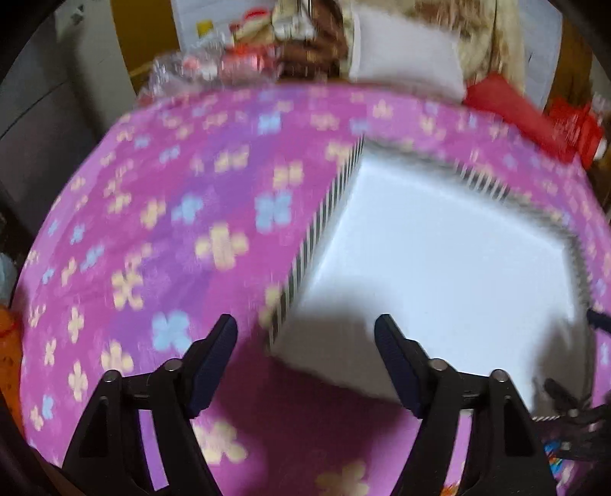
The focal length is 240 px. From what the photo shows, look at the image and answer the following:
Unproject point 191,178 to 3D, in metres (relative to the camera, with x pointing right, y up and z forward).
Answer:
(-0.144, 0.098, 0.259)

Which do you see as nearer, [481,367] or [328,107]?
[481,367]

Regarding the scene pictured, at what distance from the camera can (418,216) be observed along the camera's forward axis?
204 millimetres

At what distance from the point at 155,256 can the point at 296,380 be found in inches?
6.81

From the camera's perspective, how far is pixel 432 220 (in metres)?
0.202

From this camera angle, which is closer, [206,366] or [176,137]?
[206,366]

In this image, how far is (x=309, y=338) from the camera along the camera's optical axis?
0.152 metres

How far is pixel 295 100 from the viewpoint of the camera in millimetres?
383

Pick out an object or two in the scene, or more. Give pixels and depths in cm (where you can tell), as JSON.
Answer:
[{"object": "shallow box", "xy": [439, 260], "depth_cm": 17.9}, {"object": "red cushion", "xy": [504, 103]}, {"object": "pink flowered bedspread", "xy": [172, 237], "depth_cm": 20.8}, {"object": "white pillow", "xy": [405, 65], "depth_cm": 48.2}]

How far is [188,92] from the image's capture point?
45.8 cm

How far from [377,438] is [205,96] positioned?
2.313 ft

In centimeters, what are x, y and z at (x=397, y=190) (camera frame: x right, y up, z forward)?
(9.5, 6.8, 22.4)

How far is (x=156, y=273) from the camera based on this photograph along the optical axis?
186 mm

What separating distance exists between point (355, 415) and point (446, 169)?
0.256 metres

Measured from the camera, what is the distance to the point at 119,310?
166 millimetres

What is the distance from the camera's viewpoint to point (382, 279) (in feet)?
0.569

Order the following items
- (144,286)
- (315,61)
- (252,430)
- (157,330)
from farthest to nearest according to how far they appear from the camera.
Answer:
(315,61) → (144,286) → (157,330) → (252,430)

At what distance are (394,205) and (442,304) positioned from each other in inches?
4.10
